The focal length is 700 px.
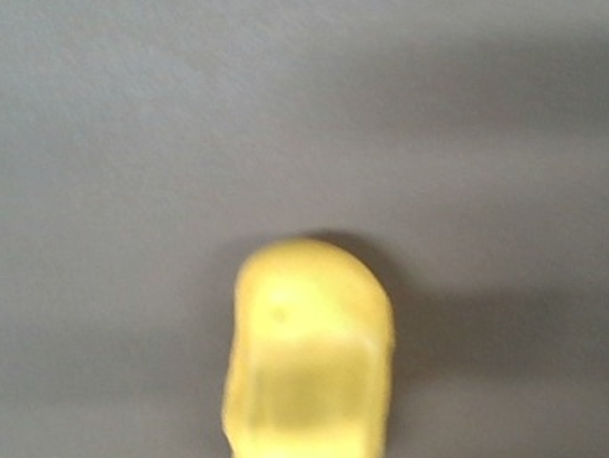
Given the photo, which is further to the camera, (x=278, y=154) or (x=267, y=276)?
(x=278, y=154)

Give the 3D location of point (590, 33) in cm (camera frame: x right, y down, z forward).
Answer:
(9.1, -6.2, 22.0)

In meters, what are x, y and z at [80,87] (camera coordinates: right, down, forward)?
(-0.077, -0.048, 0.247)

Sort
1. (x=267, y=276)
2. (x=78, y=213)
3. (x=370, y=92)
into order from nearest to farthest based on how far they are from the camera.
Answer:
(x=267, y=276) < (x=370, y=92) < (x=78, y=213)

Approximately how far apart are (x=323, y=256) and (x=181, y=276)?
0.065 meters

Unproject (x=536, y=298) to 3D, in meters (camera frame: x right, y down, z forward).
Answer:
(0.082, 0.025, 0.241)

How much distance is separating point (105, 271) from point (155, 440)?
0.070 m

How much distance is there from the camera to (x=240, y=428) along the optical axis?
0.722 feet

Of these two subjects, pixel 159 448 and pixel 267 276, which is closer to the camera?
pixel 267 276

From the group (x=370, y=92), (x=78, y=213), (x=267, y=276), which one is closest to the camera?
(x=267, y=276)

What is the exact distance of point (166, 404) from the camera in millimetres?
270

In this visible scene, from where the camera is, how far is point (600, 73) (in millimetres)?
222

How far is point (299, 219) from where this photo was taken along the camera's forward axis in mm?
246

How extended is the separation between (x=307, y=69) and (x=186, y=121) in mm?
45

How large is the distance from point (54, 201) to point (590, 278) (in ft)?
0.631

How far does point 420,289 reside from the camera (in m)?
0.246

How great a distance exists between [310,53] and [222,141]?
43mm

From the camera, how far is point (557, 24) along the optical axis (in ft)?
0.724

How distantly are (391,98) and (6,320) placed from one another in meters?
0.167

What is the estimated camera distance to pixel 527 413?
0.823ft

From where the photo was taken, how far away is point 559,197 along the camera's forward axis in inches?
9.15

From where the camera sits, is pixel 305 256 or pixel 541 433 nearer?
pixel 305 256

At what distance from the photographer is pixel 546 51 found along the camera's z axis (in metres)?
0.223
